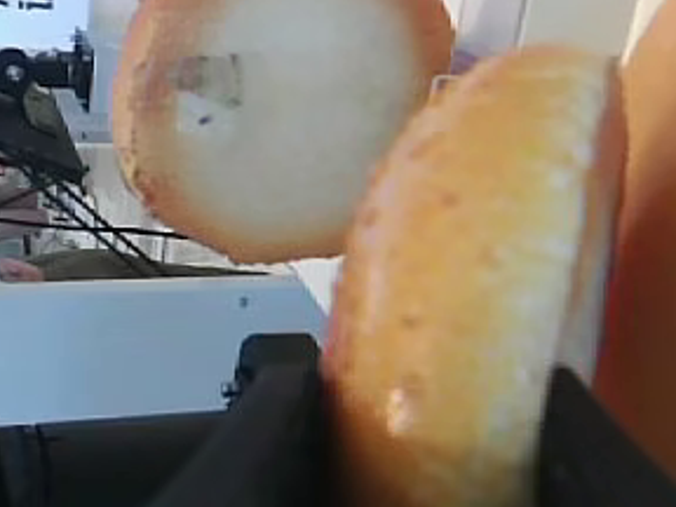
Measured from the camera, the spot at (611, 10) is 25 cm away.
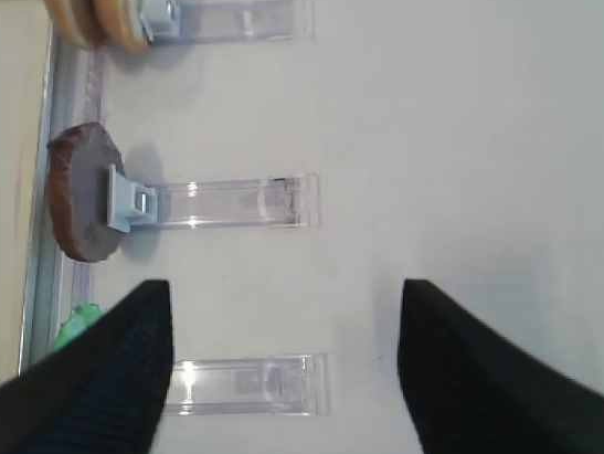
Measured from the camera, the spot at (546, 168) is 38 cm away.
